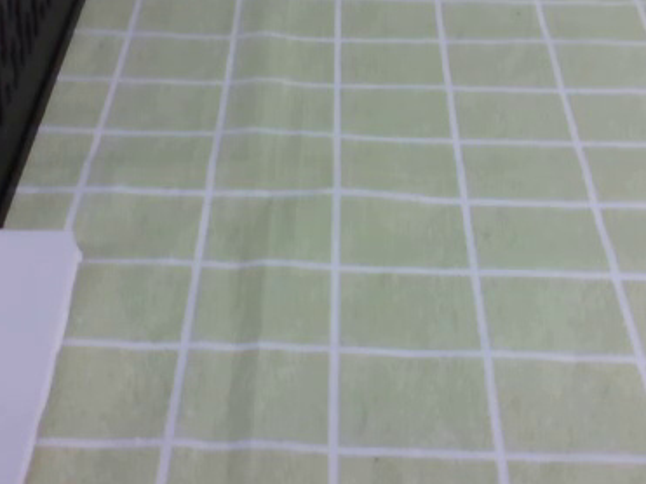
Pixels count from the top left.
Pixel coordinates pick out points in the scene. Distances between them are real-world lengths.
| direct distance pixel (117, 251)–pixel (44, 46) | 11 centimetres |
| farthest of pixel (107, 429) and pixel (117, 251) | pixel (117, 251) |
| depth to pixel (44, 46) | 42 centimetres |
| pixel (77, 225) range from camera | 37 centimetres |
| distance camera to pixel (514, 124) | 43 centimetres |
